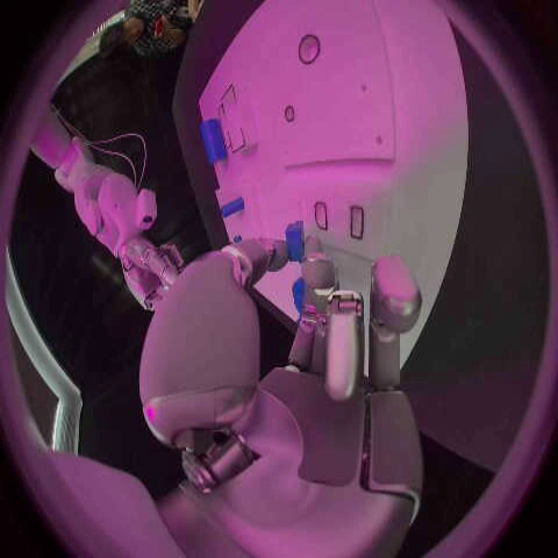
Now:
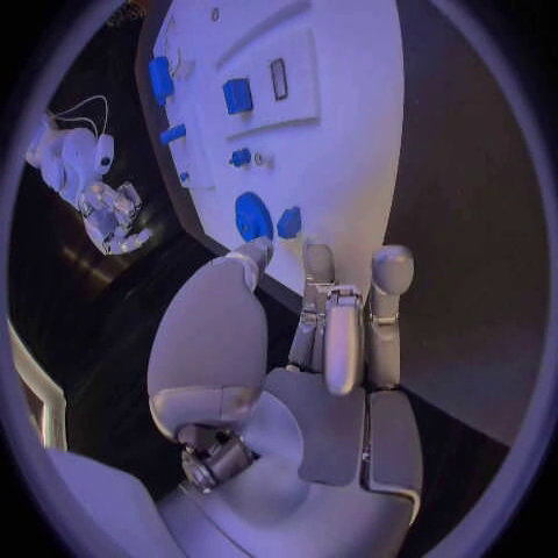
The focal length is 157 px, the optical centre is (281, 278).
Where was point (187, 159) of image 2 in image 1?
[241, 226]
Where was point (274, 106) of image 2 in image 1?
[349, 237]
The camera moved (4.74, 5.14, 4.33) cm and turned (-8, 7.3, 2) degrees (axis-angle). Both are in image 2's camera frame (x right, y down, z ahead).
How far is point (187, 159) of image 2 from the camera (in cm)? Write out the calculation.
In image 1: (241, 226)
Lens distortion: too large to triangulate
Depth by eye: about 21.0 cm
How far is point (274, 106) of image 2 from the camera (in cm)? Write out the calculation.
In image 1: (349, 237)
Lens distortion: too large to triangulate
Depth by eye: about 8.9 cm
